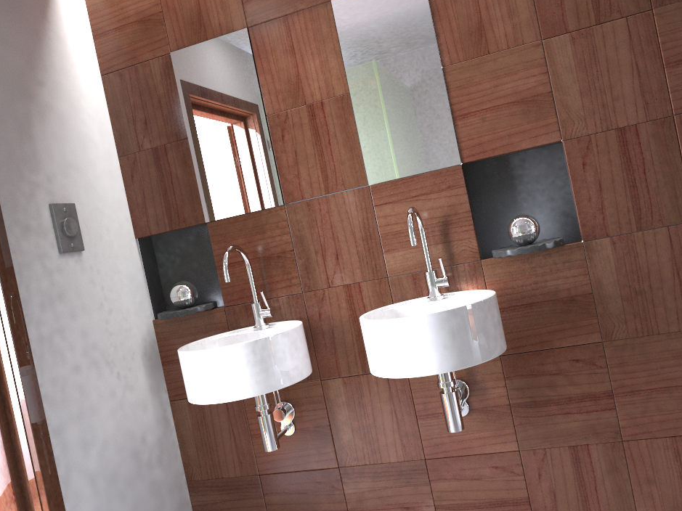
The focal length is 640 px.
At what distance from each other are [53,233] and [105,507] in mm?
891

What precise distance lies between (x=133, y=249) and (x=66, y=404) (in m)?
0.66

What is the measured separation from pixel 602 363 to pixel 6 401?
1781 millimetres

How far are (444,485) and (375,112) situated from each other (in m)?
1.28

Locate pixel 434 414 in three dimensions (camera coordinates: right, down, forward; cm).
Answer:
(32, 54, 218)

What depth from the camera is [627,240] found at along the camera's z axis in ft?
6.39

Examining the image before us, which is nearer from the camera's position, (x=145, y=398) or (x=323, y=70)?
(x=323, y=70)

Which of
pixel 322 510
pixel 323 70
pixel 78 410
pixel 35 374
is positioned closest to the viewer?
pixel 35 374

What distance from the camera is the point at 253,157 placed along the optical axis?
2290 mm

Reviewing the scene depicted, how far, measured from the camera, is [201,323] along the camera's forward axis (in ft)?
7.92

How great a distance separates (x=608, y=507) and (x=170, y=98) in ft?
6.70

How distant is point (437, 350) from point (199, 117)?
1.24 metres

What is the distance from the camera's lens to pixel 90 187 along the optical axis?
7.48ft

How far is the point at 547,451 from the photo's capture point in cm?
208

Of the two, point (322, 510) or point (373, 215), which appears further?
point (322, 510)

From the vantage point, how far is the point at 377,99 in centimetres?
214

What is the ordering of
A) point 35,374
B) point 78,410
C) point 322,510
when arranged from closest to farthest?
point 35,374 → point 78,410 → point 322,510

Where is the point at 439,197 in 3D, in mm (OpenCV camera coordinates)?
(324, -190, 2110)

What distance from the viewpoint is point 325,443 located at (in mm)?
2304

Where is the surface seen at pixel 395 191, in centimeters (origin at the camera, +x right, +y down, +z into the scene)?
(18, -22, 215)

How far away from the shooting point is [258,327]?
2.26m

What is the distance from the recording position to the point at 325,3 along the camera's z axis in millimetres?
2168

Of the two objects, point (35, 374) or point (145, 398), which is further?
point (145, 398)
